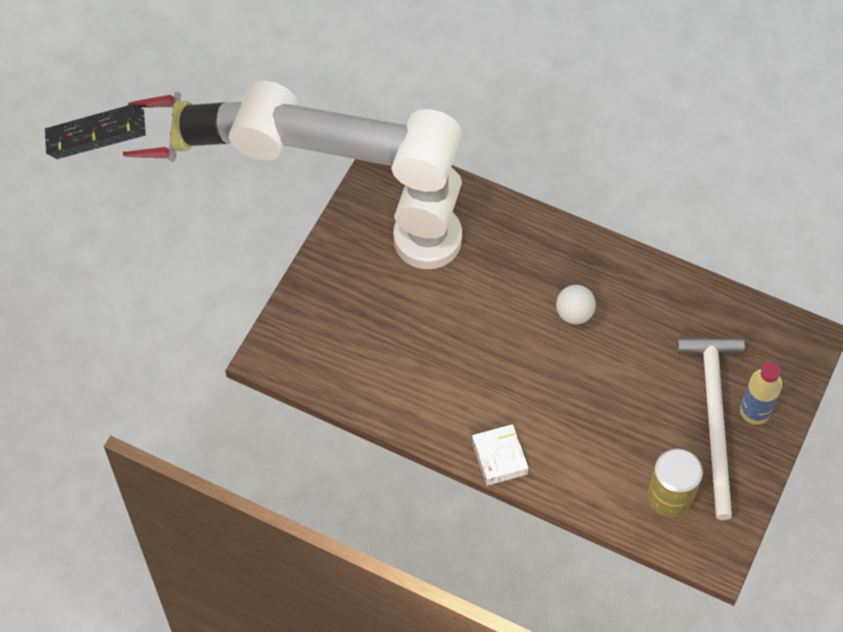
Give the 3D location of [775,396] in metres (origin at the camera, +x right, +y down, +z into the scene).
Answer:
(0.570, 0.129, 2.818)

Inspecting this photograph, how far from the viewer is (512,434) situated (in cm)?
285.9

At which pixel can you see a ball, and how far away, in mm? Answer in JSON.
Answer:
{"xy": [575, 304], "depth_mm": 2939}

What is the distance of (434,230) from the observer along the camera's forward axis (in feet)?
9.636

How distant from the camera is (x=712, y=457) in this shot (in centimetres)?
285.3

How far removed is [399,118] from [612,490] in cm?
157.2

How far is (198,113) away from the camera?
294.2cm

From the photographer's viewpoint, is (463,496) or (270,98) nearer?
(270,98)

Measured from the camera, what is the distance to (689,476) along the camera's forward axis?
2.736 m

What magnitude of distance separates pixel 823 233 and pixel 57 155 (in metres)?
1.829

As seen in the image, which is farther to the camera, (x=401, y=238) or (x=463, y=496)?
(x=463, y=496)

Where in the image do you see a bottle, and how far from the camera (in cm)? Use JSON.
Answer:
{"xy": [761, 394], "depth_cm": 281.1}

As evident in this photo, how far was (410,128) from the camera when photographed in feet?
9.222

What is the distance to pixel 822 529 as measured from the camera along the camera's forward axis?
366.8cm

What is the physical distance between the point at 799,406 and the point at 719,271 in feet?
3.562

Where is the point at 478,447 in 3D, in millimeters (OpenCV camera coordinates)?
(93, 213, 2848)

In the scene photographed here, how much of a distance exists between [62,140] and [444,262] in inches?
27.58

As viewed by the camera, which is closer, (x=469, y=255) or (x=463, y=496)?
(x=469, y=255)

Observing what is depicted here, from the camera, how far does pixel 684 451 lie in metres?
2.756
